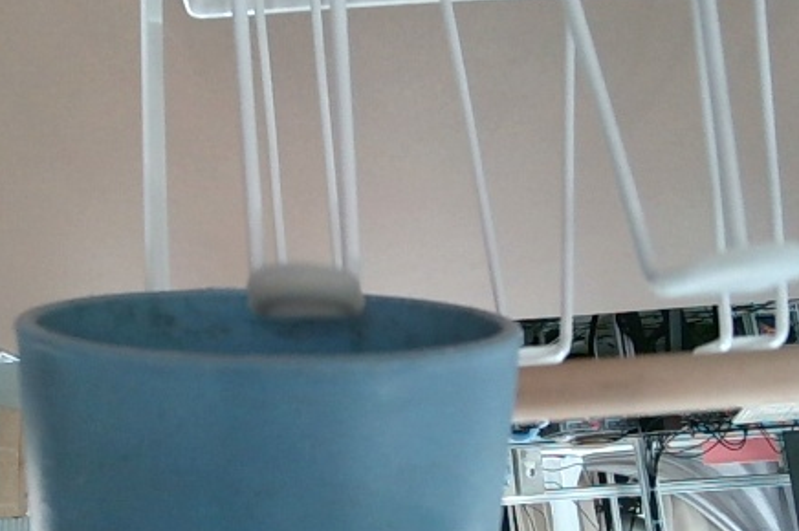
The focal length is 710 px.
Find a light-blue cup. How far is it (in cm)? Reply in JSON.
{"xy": [266, 493], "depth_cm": 8.5}
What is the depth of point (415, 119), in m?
0.381
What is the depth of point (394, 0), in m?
0.276
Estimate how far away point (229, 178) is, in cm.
43.7
